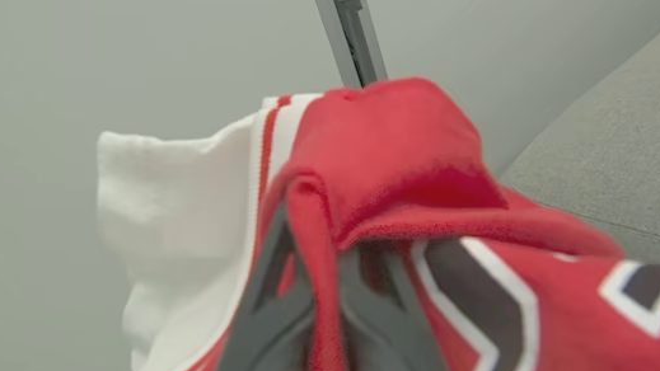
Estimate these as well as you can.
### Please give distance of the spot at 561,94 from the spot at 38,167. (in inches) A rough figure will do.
around 34 inches

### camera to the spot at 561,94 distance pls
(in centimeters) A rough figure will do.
around 107 centimeters

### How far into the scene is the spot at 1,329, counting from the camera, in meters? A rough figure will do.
around 0.58 meters

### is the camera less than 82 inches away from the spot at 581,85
yes

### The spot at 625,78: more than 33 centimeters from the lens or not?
yes

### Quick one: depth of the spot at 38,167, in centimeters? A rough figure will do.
around 57 centimeters

